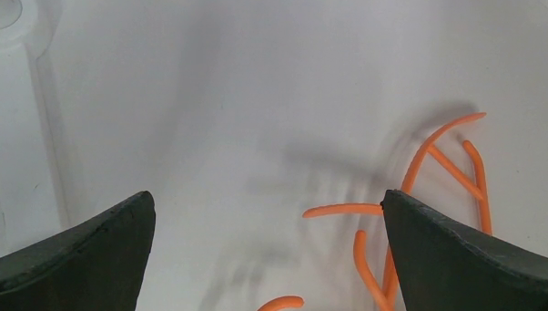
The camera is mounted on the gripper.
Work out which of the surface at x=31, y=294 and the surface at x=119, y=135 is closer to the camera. The surface at x=31, y=294.
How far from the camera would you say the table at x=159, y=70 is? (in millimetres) 297 mm.
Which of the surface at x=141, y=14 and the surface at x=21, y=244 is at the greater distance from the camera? The surface at x=141, y=14.
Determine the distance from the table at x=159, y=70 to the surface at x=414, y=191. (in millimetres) 215 mm.
